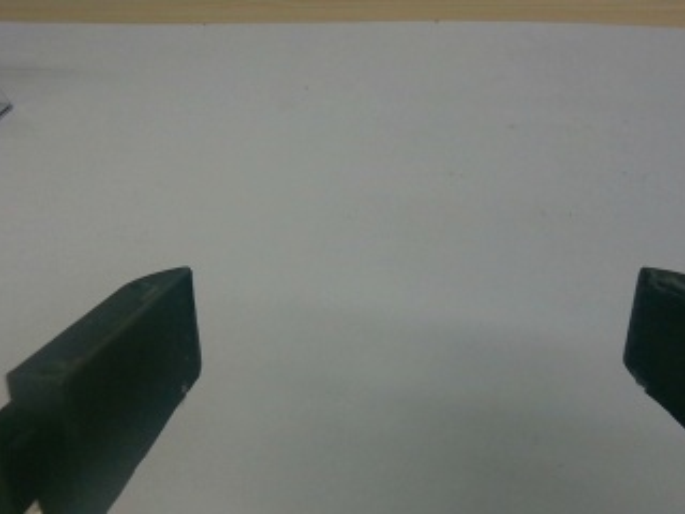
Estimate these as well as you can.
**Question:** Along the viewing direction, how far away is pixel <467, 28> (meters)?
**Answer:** That's 0.335 m.

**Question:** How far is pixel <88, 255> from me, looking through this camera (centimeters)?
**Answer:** 24.9 cm from the camera.

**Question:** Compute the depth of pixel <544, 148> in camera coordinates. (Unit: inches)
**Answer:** I'd estimate 9.7 in.

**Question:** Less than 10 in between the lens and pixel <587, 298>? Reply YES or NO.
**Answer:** YES.

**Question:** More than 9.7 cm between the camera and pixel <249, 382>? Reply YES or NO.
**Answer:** YES.

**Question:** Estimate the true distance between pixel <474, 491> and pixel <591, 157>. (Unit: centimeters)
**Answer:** About 17.9 cm, straight-line.

